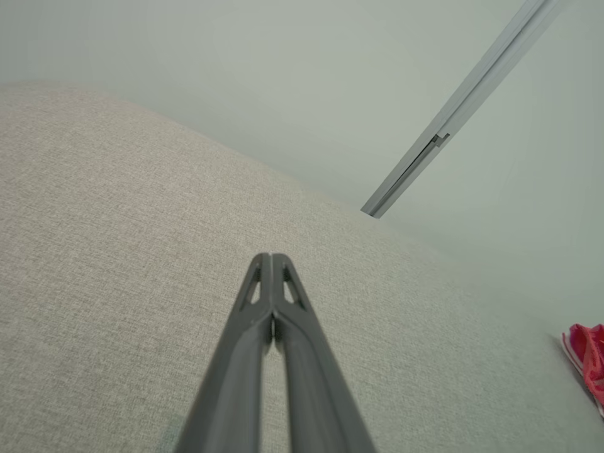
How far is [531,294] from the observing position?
1.030 m

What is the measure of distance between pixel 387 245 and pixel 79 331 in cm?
37.3

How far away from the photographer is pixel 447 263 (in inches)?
20.02

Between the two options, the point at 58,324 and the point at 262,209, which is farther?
the point at 262,209

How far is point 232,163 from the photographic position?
16.40 inches

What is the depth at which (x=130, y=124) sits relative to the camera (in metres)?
0.365

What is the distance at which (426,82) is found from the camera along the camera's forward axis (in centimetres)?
67.9

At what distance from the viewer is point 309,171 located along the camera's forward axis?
2.596ft

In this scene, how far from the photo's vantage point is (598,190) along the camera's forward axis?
818 mm

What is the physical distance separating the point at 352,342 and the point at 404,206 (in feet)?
2.158

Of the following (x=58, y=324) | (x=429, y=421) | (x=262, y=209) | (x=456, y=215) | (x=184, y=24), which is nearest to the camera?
(x=58, y=324)

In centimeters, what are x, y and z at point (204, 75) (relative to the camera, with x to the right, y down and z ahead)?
(-20.8, -32.6, 65.8)

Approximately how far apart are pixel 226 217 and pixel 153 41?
53.8 cm

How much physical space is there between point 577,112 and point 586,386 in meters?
0.592

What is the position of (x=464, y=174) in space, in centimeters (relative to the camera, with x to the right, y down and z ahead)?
(40.7, -13.0, 80.1)

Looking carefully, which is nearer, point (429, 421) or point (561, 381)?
point (429, 421)

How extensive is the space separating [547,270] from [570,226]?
164 mm

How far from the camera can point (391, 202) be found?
0.849 metres

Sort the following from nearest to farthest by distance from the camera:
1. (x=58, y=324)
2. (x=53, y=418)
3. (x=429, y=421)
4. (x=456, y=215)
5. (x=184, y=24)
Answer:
(x=53, y=418)
(x=58, y=324)
(x=429, y=421)
(x=184, y=24)
(x=456, y=215)

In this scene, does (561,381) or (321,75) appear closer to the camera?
(561,381)

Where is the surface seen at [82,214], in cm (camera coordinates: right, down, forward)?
(-16.8, -1.0, 22.3)

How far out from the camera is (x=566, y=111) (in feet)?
2.333

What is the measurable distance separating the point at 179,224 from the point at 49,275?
105 millimetres
